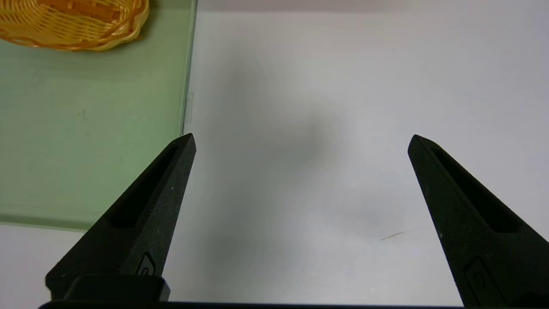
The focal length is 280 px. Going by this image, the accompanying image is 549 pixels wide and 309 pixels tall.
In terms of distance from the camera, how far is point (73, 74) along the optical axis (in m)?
0.283

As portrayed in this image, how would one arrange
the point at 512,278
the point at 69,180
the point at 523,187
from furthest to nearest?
1. the point at 69,180
2. the point at 523,187
3. the point at 512,278

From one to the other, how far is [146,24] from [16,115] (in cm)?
16.4

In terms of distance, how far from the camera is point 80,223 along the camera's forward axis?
10.50 inches

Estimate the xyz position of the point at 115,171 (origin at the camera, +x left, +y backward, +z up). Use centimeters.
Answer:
(15.7, -26.9, -1.5)

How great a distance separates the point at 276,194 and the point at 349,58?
14.6cm

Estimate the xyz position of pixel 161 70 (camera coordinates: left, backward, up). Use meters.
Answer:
(0.115, -0.277, 0.086)

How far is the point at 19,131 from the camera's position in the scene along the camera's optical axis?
282mm

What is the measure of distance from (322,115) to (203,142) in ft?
0.379

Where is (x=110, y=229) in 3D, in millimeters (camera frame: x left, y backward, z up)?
(41, -68, -18)

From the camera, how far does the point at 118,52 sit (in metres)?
0.282

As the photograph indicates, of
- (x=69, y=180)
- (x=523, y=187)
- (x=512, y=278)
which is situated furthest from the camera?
(x=69, y=180)

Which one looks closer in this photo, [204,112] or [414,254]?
[414,254]

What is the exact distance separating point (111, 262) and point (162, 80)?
0.816ft

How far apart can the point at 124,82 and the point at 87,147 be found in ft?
0.245

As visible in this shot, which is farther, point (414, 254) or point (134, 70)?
point (134, 70)

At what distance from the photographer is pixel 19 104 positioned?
0.285 metres

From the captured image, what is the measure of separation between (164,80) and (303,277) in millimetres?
229

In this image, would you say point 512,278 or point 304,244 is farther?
point 304,244

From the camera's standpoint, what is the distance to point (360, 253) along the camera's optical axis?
244 mm

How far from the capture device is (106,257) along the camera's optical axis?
61mm

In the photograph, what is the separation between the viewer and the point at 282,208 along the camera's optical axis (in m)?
0.254

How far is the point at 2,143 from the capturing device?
28.2cm
